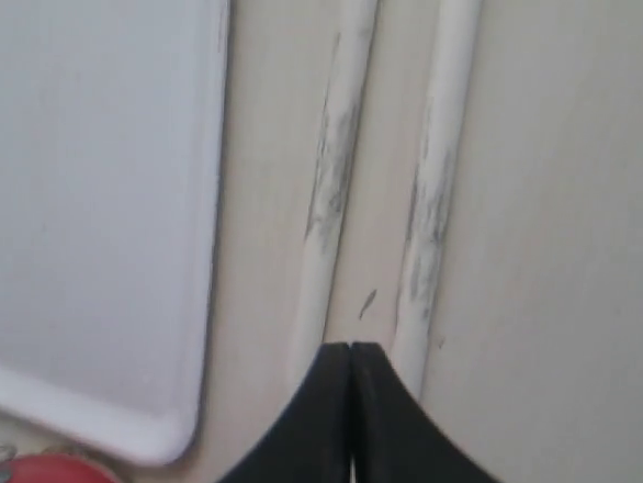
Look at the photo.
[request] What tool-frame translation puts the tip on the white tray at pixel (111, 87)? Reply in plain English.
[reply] Roughly 10.6 centimeters to the left, 5.0 centimeters up and 15.0 centimeters forward.
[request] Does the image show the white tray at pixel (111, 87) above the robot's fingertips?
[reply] Yes.
